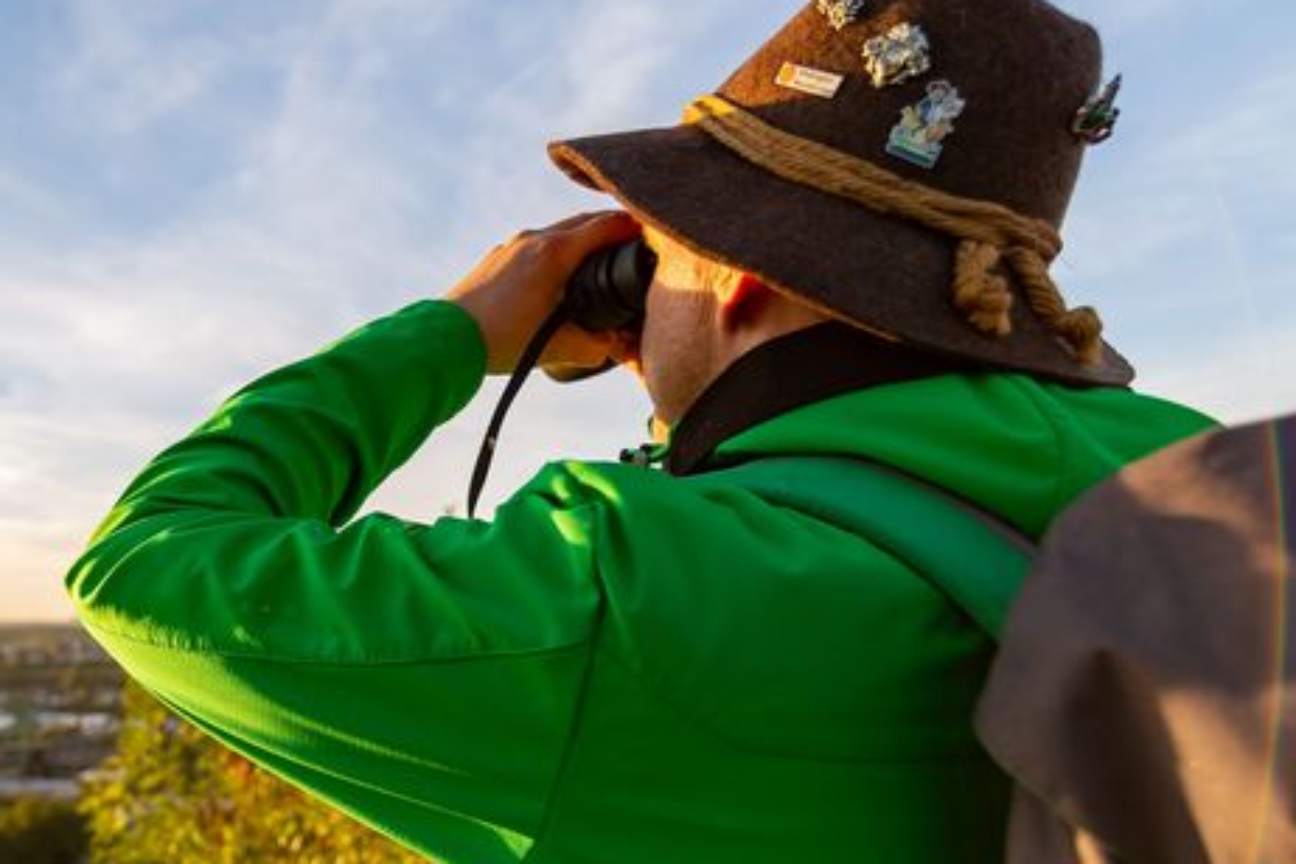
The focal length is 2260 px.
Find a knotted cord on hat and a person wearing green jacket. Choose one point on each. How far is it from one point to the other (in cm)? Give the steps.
Knotted cord on hat: at (929, 208), depth ≈ 122.2 cm
Person wearing green jacket: at (677, 663), depth ≈ 104.4 cm
Difference across the image ≈ 27.3 cm
Depth difference = 122.2 - 104.4 = 17.8 cm
Total distance = sqrt(difference across the image^2 + depth difference^2) = sqrt(27.3^2 + 17.8^2) = 32.6 cm
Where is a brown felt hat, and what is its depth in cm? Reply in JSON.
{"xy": [893, 164], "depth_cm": 123.3}
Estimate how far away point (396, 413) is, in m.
1.29
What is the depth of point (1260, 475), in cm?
96.6
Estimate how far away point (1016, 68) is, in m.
1.25
